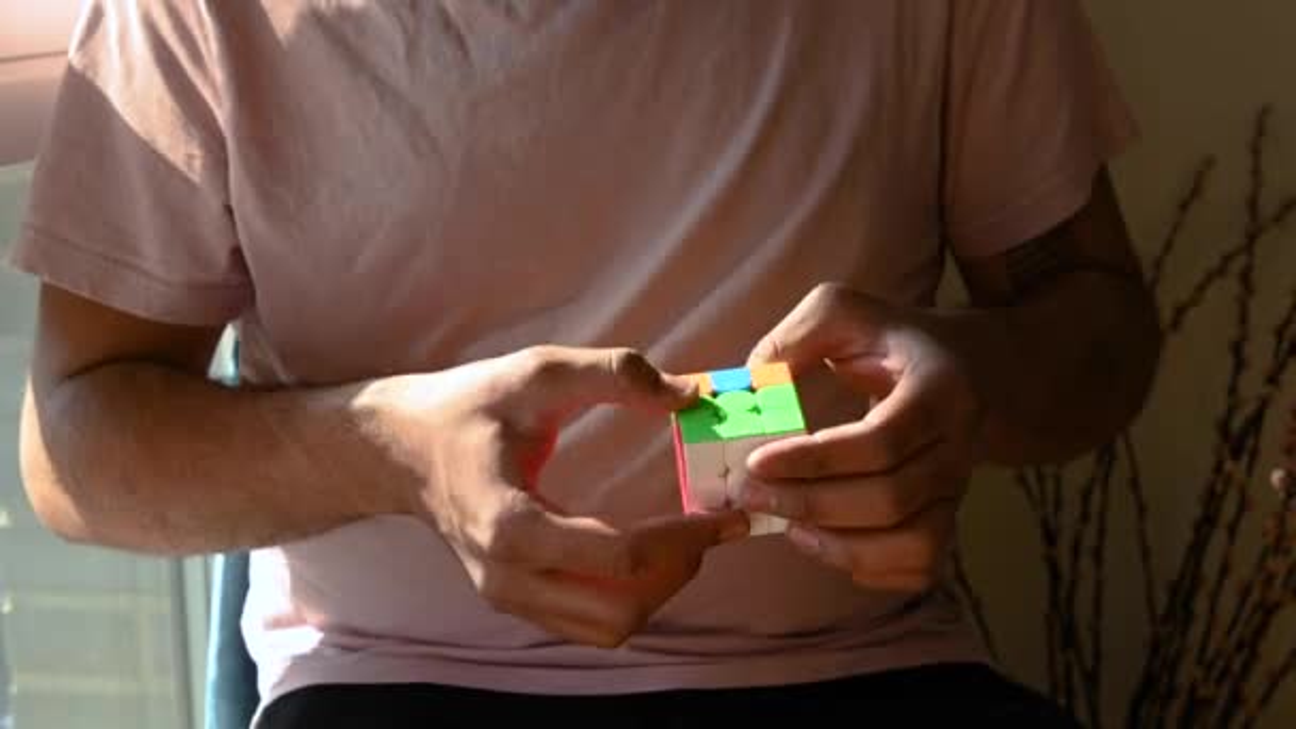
Input: What's the distance from my viewpoint to the rubik's cube? No need to be exact.
Output: ~1071 millimeters.
Input: Does the surface at <934, 393> sit beyond the 800 millimeters mark from the camera?
Output: Yes.
Input: how far away is the surface at <442, 474> from the camera in this shot
No need to be exact.
Output: ~1114 millimeters.
Input: Depth of the surface at <420, 256> from the viewer? No need to be exact.
Output: ~1210 millimeters.
